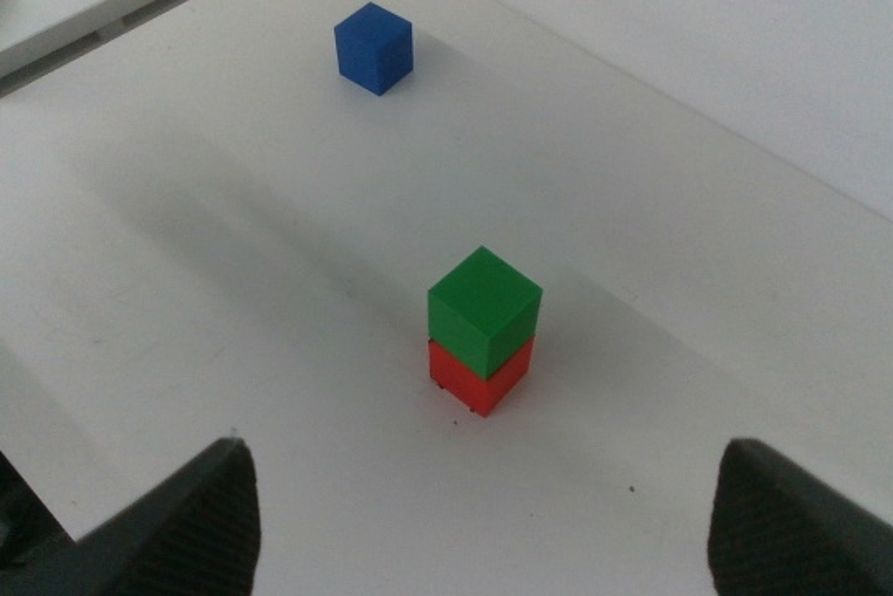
- From this photo, how wide is the green cube at [483, 298], in cm?
- 6.5 cm
- Camera-to-green cube at [483, 298] range, in cm?
- 43.2 cm
- Camera-to-blue cube at [372, 33] range, in cm?
- 64.5 cm
- dist the green cube at [483, 298] to the blue cube at [372, 33], in cm?
- 32.3 cm
